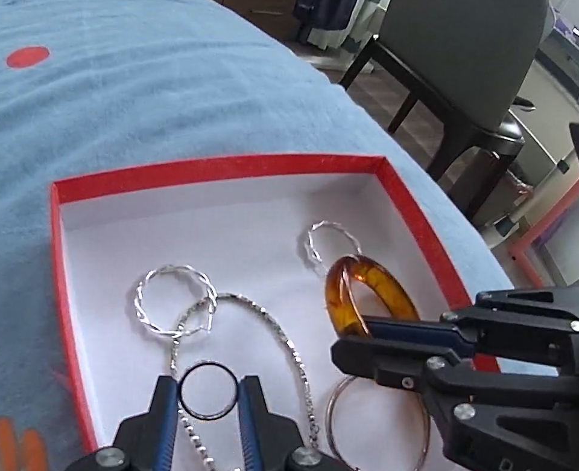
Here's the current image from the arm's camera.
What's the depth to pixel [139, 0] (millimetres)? Roughly 419 mm
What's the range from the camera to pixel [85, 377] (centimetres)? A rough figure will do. Roughly 13 cm
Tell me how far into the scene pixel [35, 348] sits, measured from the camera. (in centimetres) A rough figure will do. Roughly 13 cm
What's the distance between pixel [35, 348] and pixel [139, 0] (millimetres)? Roughly 493 mm
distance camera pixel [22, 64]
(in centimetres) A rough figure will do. Roughly 25 cm
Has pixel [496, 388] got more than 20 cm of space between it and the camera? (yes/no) No
